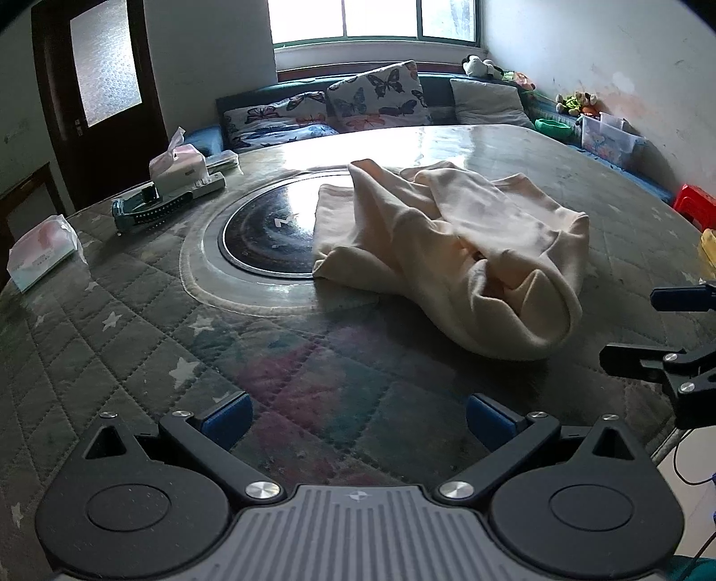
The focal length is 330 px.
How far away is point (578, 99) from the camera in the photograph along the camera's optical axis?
1.633 metres

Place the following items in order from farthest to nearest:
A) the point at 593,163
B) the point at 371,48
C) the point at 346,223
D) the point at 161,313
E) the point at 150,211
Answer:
the point at 371,48 > the point at 593,163 > the point at 150,211 > the point at 346,223 > the point at 161,313

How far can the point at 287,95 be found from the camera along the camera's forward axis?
165.8cm

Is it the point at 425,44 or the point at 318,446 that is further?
the point at 425,44

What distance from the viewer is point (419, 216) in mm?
203

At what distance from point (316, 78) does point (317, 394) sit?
2224mm

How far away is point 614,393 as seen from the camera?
0.164m

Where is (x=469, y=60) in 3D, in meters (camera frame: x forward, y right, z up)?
(1.938, 0.856, 1.996)

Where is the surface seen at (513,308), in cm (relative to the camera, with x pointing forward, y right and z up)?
(18.4, 9.1, 0.4)

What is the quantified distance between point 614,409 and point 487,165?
0.411 m

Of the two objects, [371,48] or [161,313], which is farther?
[371,48]

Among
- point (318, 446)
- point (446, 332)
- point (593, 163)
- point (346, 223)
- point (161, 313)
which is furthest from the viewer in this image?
point (593, 163)

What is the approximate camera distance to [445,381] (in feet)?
0.612

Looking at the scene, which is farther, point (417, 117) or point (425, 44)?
point (425, 44)

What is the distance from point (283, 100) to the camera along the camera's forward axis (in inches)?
65.38

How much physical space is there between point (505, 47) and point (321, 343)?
341.0 centimetres

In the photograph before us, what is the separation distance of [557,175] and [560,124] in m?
2.050

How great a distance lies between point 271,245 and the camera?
312mm

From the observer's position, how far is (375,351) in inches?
8.09

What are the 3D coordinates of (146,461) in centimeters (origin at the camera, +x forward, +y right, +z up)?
(6.1, -5.1, -3.5)

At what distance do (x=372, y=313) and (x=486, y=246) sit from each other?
0.091m

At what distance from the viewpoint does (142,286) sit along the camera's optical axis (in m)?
0.274

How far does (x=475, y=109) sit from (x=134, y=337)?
8.002 feet
